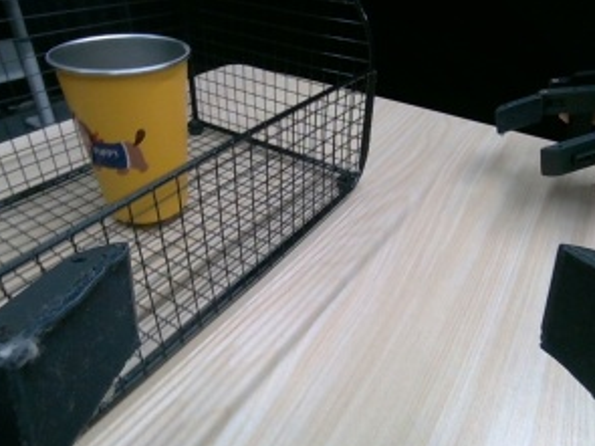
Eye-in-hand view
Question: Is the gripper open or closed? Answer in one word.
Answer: Open

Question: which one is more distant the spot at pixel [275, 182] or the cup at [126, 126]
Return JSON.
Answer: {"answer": "spot at pixel [275, 182]"}

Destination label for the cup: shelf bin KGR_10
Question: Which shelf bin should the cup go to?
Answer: Shelf bin KGR_10

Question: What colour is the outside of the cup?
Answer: The outside of the cup is yellow.

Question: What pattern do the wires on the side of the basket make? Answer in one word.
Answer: Grid

